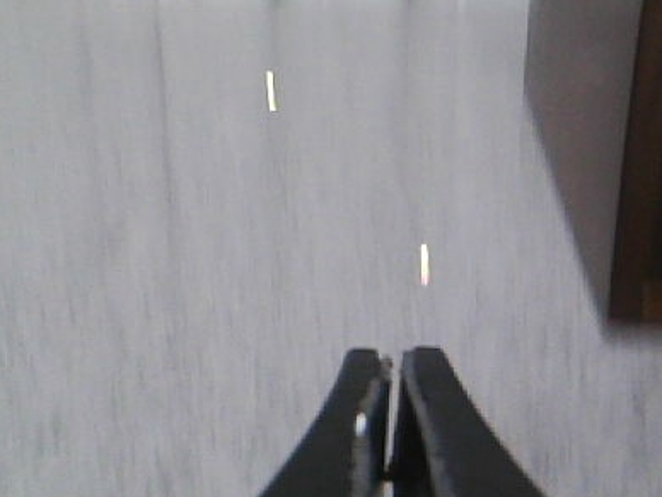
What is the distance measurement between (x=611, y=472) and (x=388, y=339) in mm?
87

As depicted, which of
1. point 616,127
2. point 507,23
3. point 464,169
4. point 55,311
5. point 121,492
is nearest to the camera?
point 121,492

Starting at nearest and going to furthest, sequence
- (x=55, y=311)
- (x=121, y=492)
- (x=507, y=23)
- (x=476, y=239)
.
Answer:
(x=121, y=492), (x=55, y=311), (x=476, y=239), (x=507, y=23)

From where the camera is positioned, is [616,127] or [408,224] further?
[408,224]

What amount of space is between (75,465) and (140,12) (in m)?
0.519

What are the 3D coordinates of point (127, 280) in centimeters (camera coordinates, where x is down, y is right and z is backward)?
(1.2, -7.7, -33.1)

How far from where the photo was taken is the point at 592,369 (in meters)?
0.275

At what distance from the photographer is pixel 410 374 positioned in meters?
0.103

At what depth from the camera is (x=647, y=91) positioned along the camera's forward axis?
25.1cm

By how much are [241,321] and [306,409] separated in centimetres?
5.3

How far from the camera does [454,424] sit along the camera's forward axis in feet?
0.302

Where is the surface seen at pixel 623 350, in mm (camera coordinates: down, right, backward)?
(35, 99, -283)

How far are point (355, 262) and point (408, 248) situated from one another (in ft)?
0.079

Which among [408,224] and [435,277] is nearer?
[435,277]

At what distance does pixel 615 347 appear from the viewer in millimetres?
284

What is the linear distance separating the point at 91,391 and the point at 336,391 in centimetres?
19.2

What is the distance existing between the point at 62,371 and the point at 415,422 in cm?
21.3

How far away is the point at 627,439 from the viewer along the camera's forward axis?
0.246m

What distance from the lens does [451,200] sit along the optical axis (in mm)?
384

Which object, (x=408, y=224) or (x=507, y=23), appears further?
(x=507, y=23)

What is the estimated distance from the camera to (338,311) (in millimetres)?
309

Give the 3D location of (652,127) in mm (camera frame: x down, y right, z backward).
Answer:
(-38, 101, -256)

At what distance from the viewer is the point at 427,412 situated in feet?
0.310
